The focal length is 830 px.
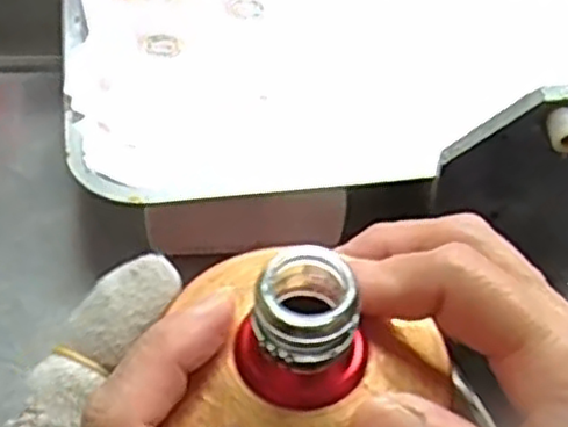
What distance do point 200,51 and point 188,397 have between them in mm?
327

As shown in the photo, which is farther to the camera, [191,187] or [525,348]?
[191,187]

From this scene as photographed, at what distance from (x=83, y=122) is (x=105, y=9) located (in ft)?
0.369

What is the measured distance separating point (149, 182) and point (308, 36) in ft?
0.519

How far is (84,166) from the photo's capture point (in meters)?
0.412

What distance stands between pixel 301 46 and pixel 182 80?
0.079 meters

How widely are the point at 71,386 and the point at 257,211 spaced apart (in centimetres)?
24.4

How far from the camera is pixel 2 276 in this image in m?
0.461

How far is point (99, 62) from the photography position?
475 mm

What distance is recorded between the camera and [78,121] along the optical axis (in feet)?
1.422

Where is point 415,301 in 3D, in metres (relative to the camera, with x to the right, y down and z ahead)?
(0.034, 0.023, 0.212)

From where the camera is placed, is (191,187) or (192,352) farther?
(191,187)

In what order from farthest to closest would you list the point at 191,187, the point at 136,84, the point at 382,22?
the point at 382,22 → the point at 136,84 → the point at 191,187

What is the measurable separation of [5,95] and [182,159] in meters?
0.186

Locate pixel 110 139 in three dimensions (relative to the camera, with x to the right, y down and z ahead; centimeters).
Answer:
(-9.0, -3.8, 43.3)

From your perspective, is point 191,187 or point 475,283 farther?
point 191,187

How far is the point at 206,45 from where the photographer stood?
0.509 m

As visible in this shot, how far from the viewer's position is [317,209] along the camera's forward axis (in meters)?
0.450

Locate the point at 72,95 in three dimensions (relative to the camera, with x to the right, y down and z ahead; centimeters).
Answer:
(-11.1, -6.2, 44.2)

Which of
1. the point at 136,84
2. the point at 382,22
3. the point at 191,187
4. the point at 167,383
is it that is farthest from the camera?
the point at 382,22

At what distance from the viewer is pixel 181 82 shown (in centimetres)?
47.8

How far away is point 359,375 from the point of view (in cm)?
21.2

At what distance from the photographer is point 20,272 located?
460 millimetres
